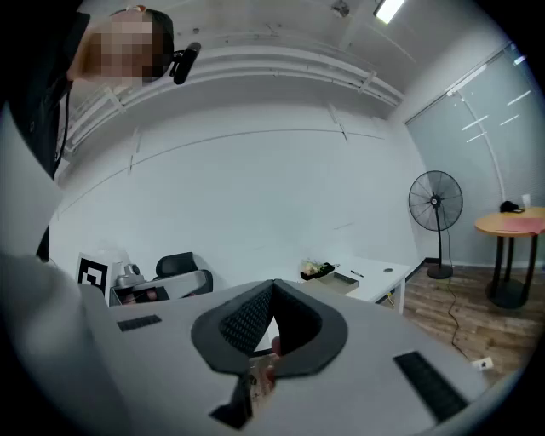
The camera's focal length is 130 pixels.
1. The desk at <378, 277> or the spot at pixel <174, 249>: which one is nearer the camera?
The desk at <378, 277>.
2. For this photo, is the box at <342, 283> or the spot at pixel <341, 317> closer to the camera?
The spot at pixel <341, 317> is nearer the lens.
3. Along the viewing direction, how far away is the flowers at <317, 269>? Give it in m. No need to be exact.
Maybe 0.95 meters.
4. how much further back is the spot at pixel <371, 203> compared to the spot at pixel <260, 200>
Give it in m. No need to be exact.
Roughly 0.17 meters farther from the camera.
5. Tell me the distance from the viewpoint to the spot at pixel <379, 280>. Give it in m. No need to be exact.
0.59 meters from the camera.
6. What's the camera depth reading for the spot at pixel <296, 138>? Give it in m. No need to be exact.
It's roughly 1.22 meters from the lens.
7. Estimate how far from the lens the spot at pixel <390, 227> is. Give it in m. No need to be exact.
I'd estimate 1.26 meters.
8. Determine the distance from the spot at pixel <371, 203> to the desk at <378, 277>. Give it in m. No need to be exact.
roughly 0.94 meters
